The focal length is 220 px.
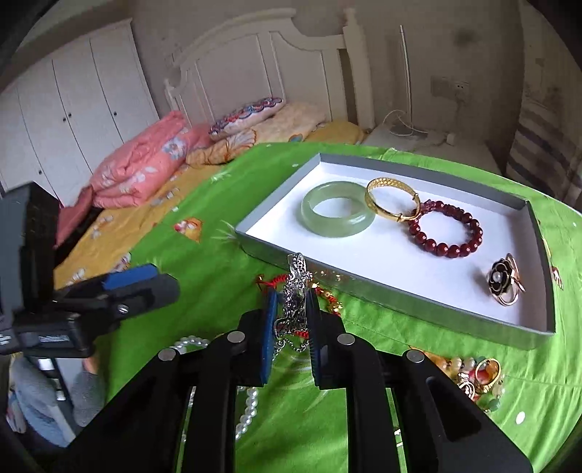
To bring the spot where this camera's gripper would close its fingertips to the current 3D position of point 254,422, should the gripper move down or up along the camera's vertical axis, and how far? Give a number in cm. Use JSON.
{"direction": "down", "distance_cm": 8.3}

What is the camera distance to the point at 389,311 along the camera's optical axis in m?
0.149

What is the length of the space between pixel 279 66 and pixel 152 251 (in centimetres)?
106.2

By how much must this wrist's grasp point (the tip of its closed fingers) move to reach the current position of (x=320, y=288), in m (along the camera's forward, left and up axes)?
(0.047, -0.021, -0.002)

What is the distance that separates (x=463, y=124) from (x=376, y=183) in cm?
86.7

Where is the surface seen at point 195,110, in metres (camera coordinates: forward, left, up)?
(1.349, 0.722, 0.969)

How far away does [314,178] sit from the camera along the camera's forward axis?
11.26 inches

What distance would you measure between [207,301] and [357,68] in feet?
3.211

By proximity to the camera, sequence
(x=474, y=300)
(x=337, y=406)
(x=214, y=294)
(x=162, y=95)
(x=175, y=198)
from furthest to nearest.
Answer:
1. (x=162, y=95)
2. (x=175, y=198)
3. (x=214, y=294)
4. (x=474, y=300)
5. (x=337, y=406)

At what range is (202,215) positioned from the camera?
295 millimetres

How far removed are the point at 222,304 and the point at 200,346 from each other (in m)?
0.043

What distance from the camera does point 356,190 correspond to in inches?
9.25

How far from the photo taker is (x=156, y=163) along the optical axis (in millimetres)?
846

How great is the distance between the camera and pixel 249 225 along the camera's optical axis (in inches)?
8.49

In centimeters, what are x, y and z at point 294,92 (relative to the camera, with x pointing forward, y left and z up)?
(93.3, -0.9, 73.4)

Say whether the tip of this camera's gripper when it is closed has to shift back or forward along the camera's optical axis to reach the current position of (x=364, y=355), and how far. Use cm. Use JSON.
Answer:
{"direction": "back", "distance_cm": 6.7}

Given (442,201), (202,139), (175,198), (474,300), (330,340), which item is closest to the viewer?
(330,340)

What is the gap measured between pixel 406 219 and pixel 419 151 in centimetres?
59.3

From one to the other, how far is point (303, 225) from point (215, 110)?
1.443m

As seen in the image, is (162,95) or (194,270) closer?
(194,270)

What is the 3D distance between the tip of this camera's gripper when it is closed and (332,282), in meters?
0.046

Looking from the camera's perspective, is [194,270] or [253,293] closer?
[253,293]

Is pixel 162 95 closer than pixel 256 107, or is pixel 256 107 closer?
pixel 256 107

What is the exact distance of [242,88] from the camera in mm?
1050

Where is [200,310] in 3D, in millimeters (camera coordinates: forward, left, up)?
(184, 83, -63)

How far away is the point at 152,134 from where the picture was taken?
0.848m

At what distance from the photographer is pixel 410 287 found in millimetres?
157
